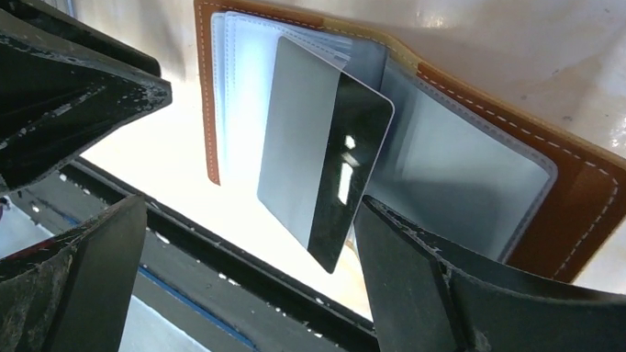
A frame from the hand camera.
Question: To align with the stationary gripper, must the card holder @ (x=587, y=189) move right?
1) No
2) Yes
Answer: 1

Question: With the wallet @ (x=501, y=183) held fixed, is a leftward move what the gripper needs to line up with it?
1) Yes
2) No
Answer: 2

